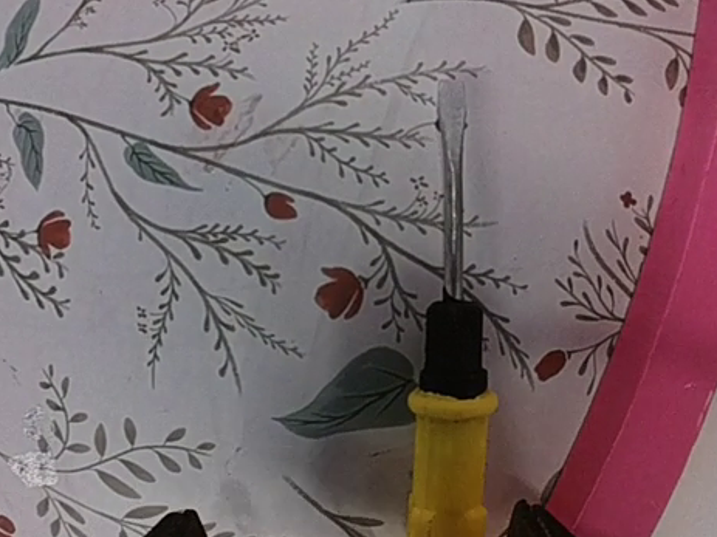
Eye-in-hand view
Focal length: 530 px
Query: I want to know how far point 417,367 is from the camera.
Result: approx. 119 mm
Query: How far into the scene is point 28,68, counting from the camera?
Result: approx. 125 mm
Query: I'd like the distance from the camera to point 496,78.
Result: approx. 120 mm
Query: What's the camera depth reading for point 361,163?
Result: approx. 121 mm
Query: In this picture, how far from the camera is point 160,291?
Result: approx. 121 mm
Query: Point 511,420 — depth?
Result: approx. 117 mm
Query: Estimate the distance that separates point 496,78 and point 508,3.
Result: approx. 22 mm
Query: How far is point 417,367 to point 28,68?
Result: approx. 136 mm
